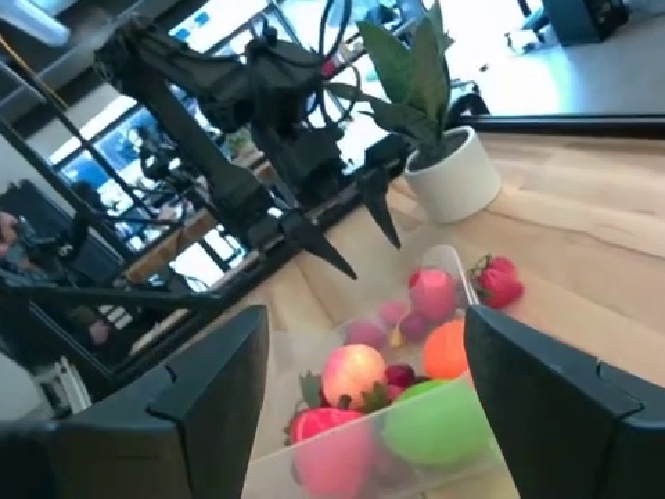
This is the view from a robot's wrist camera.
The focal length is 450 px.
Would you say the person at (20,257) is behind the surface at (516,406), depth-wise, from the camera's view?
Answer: yes
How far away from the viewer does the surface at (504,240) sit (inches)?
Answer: That's 17.3 inches.
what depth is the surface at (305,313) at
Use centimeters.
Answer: 57.2 centimeters or so.
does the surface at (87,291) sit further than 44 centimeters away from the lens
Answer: yes
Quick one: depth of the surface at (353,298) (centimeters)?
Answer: About 52.7 centimeters from the camera.
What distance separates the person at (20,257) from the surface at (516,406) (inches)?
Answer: roughly 79.7 inches
